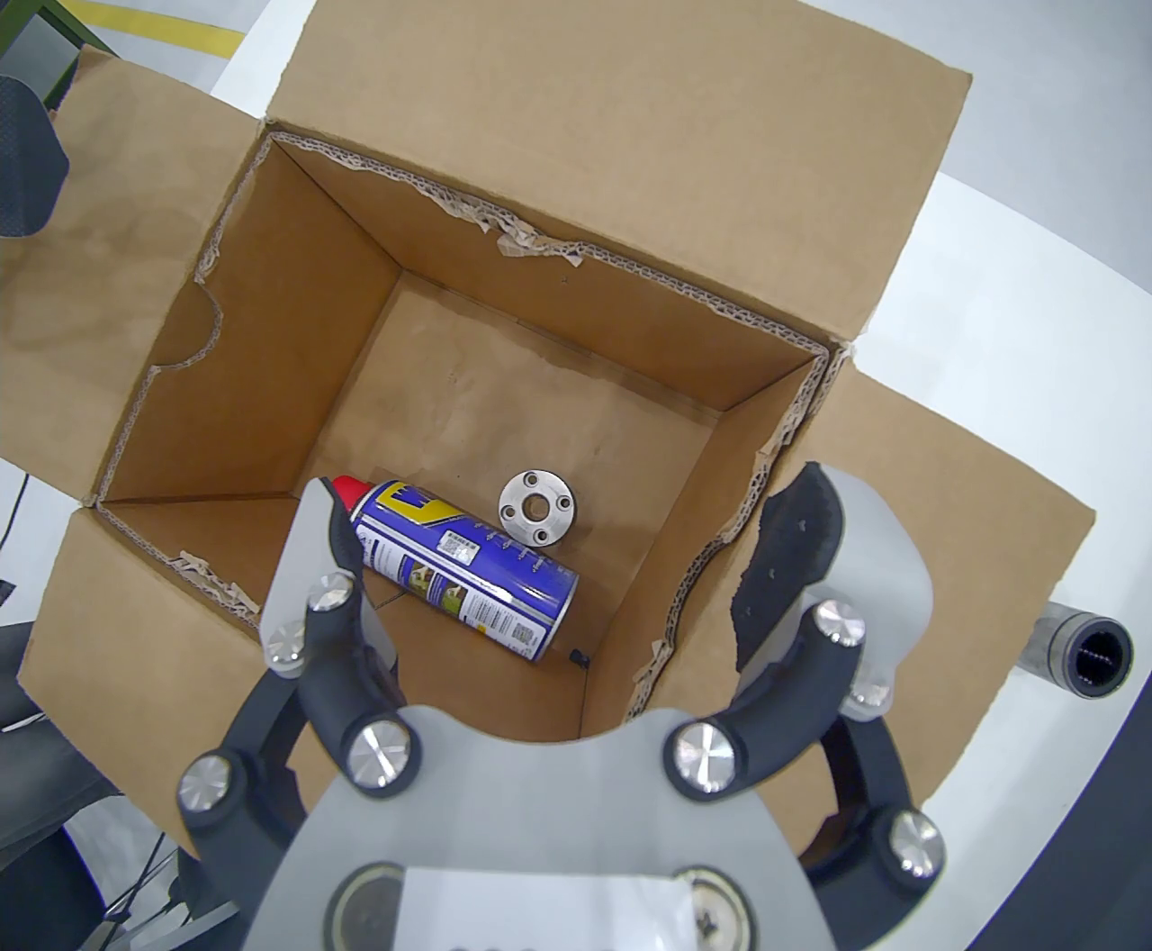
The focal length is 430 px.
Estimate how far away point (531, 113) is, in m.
0.18
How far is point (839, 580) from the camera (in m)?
0.07
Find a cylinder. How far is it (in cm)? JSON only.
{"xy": [498, 585], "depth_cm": 27.4}
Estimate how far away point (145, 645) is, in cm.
20.0
